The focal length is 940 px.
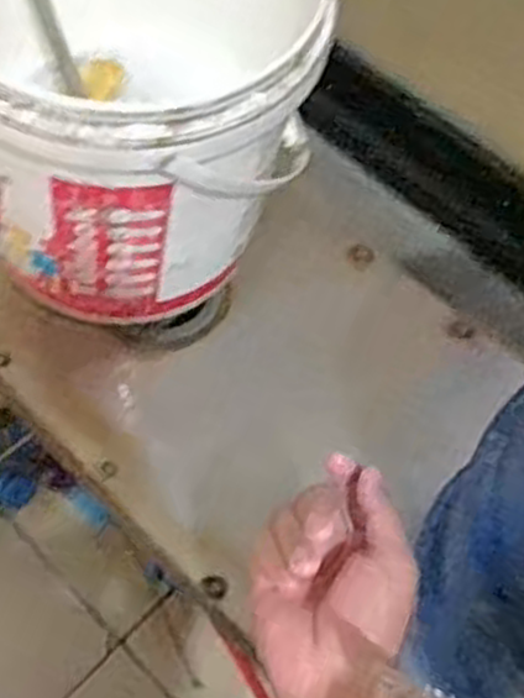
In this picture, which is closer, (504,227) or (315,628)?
(315,628)

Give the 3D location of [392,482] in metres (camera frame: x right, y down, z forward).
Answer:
(0.122, 0.129, 0.959)

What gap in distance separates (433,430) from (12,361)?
40.7 cm

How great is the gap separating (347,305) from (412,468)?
0.555ft

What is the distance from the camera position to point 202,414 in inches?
38.74

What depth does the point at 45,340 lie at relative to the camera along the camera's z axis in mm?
846

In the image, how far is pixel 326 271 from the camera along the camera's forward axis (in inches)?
37.72

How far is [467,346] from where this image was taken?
36.51 inches

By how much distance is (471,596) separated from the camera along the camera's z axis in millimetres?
720

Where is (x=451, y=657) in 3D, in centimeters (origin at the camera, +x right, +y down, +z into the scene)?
(13.1, 21.9, 71.7)

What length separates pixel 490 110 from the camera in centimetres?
86.4

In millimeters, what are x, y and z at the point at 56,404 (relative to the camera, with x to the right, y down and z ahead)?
(-187, 50, 835)

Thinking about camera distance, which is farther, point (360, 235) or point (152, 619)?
point (152, 619)

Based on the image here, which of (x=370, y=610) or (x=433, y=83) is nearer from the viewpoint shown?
(x=370, y=610)

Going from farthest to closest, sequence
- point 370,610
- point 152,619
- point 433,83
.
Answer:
1. point 152,619
2. point 433,83
3. point 370,610

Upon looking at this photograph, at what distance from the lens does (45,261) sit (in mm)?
792

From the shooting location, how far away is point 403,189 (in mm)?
920

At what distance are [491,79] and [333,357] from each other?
0.30m

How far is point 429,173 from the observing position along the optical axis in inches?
35.59

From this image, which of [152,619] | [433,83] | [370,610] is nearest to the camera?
[370,610]

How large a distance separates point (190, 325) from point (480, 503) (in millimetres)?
303

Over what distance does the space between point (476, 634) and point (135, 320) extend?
0.38m

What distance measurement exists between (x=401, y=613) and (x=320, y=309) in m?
0.50
